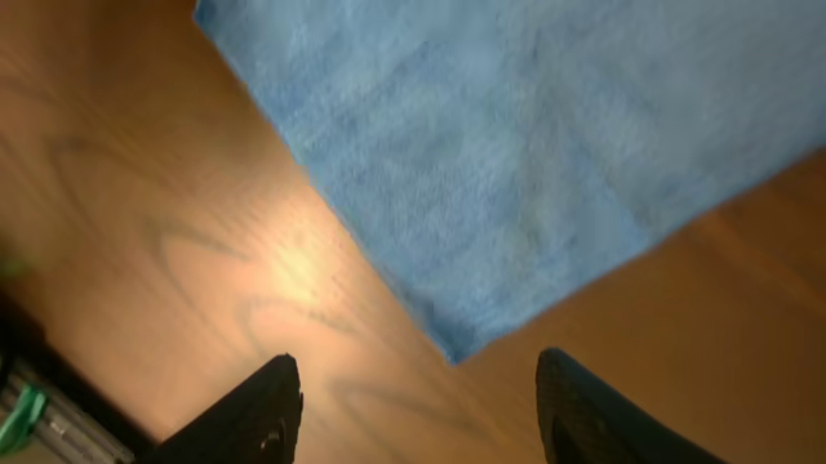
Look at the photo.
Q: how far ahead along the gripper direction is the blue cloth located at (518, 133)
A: 0.185 m
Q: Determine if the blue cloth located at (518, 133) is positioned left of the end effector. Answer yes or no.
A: no
